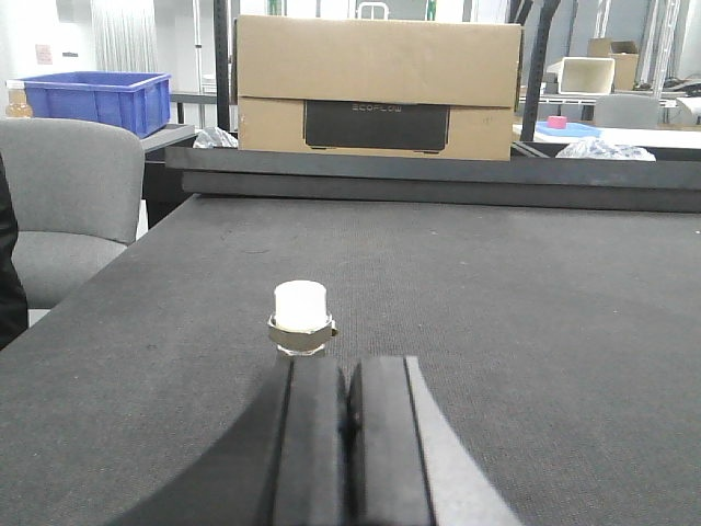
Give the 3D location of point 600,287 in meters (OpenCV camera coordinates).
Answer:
(0.292, 0.054, 0.606)

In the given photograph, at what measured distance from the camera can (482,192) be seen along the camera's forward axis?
95.7cm

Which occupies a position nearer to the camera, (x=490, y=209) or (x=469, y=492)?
(x=469, y=492)

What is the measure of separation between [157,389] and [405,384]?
343mm

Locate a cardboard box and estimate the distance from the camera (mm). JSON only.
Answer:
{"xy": [379, 84], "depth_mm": 923}

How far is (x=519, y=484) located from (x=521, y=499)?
0.011 metres

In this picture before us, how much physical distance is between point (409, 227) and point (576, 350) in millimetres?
358

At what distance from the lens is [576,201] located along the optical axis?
95.4 cm

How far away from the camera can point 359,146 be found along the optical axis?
3.110ft

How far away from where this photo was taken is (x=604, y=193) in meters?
0.955

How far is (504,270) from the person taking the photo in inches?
25.35

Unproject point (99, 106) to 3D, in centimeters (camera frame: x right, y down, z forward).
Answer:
(-65.1, -36.1, 148.6)

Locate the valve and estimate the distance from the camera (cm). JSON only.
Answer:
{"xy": [299, 319], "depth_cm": 34.6}

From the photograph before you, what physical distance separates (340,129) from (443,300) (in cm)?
47.4

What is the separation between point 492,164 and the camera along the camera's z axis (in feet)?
3.065

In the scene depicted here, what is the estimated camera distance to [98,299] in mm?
536

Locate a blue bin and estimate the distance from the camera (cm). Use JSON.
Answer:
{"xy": [95, 98], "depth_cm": 147.7}

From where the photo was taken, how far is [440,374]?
0.427 meters

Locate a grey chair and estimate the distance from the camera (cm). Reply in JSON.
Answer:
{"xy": [60, 202], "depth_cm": 122.6}

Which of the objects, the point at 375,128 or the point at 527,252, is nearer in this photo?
the point at 527,252

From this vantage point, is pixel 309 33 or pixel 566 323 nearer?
pixel 566 323
